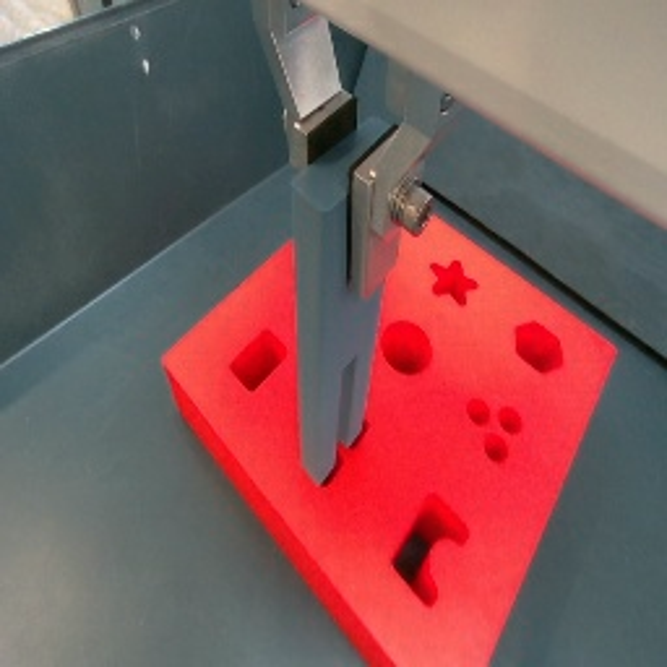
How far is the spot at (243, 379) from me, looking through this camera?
0.288 meters.

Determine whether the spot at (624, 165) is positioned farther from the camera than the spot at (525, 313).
Nope.

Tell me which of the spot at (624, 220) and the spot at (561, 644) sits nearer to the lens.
The spot at (561, 644).

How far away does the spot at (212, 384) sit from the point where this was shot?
0.262 meters.

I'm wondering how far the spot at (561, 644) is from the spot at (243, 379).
0.235 meters.

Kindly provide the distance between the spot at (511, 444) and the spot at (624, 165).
0.211 meters.

